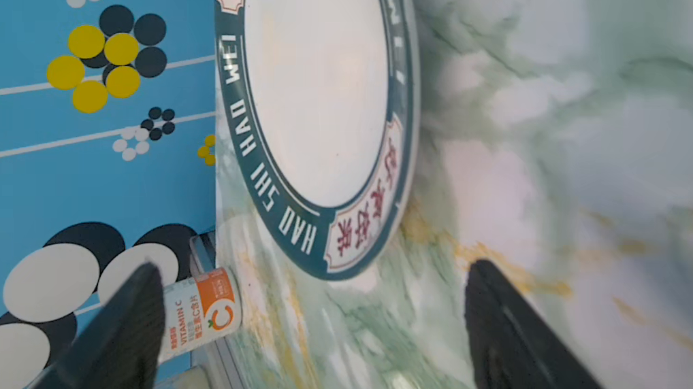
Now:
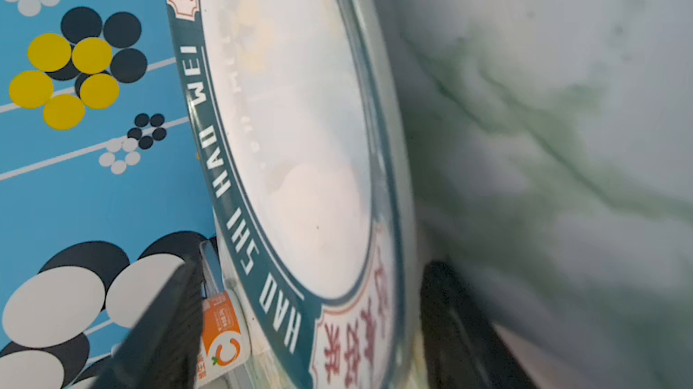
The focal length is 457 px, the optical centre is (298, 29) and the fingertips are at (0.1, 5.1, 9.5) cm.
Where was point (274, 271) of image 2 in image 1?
[292, 204]
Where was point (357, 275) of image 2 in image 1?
[369, 171]
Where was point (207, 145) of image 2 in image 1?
[236, 115]
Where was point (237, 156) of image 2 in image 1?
[263, 123]
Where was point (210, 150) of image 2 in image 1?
[238, 119]
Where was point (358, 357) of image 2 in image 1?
[368, 223]
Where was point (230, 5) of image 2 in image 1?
out of view
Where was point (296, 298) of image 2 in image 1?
[312, 216]
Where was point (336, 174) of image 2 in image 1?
[354, 113]
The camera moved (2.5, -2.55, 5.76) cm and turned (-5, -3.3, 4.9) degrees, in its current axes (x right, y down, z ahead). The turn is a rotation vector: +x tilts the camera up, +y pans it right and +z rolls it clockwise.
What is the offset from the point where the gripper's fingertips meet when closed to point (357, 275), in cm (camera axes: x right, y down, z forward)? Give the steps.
Match in image 1: (369, 171)
Lens distortion: small
Without the rotation = (369, 171) rotated by (5, 3.3, -4.9) degrees = (404, 122)
Disparity in y = 122 - 275 = -153 px
Pixels from centre = 122 - 29 = 93 px
Depth = (focal length * move down - pixels from centre * move ahead) / disparity = (457 * (-2.55) - 93 * 5.76) / (-153) = (-1165.35 - 535.68) / (-153) = -1701.03 / (-153) = 11.1 cm
Right of the camera ≈ 1.4 cm
Down from the camera ≈ 5.5 cm
Offset = (right, down, depth) - fingertips = (1.4, 5.5, 11.1) - (0.1, 5.1, 9.5) = (1.3, 0.4, 1.6) cm
Is that point where the fingertips would close? maybe
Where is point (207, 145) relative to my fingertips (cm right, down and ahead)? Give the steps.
Match in image 1: (236, 115)
Lens distortion: small
Without the rotation = (236, 115) rotated by (5, 3.3, -4.9) degrees = (269, 78)
Disparity in y = 78 - 145 = -67 px
Pixels from centre = 78 - 29 = 49 px
Depth = (focal length * move down - pixels from centre * move ahead) / disparity = (457 * (-2.55) - 49 * 5.76) / (-67) = (-1165.35 - 282.24) / (-67) = -1447.59 / (-67) = 21.6 cm
Right of the camera ≈ -4.3 cm
Down from the camera ≈ 5.1 cm
Offset = (right, down, depth) - fingertips = (-4.3, 5.1, 21.6) - (0.1, 5.1, 9.5) = (-4.4, 0.0, 12.1) cm
Is that point where the fingertips would close? no
